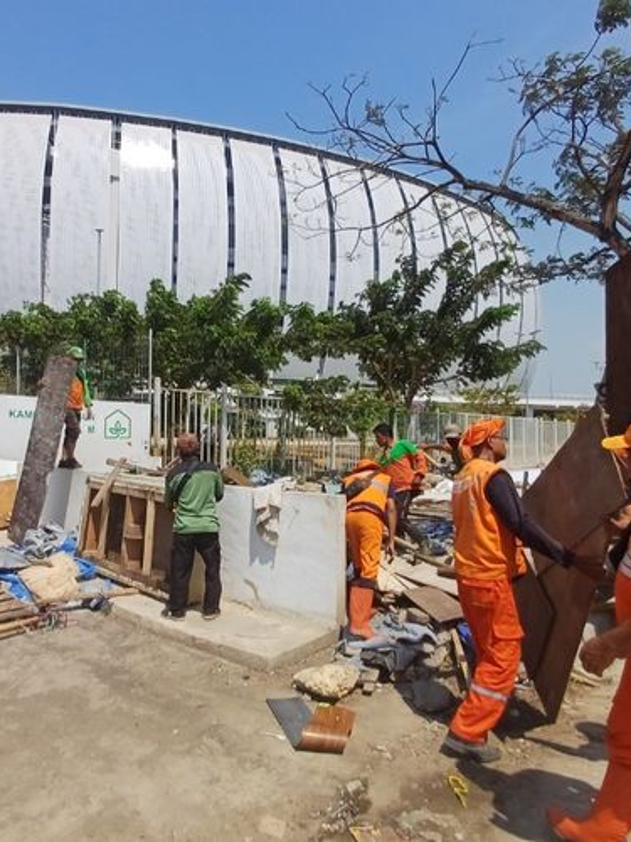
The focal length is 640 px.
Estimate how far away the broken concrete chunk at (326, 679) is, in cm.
390.6
